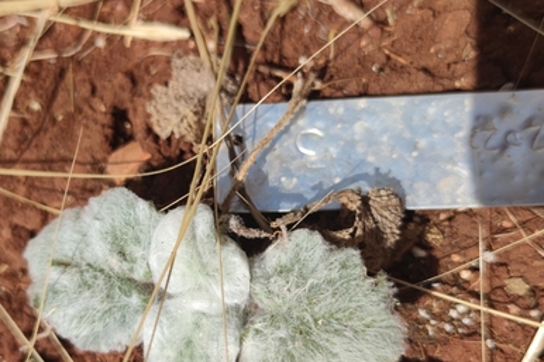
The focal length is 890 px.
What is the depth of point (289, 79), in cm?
20.2
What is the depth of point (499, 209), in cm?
19.5
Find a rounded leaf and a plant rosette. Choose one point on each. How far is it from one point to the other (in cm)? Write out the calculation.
Rounded leaf: pixel (316, 323), depth ≈ 18.0 cm
Plant rosette: pixel (213, 302), depth ≈ 18.3 cm
Gap in the image plane ≈ 2.1 cm
Depth gap = 18.3 - 18.0 = 0.3 cm
Straight-line distance = √(gap in the image plane² + depth gap²) = √(2.1² + 0.3²) = 2.1 cm
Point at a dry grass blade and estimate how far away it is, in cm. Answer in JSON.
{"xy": [10, 96], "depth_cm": 20.6}
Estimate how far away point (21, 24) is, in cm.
20.7
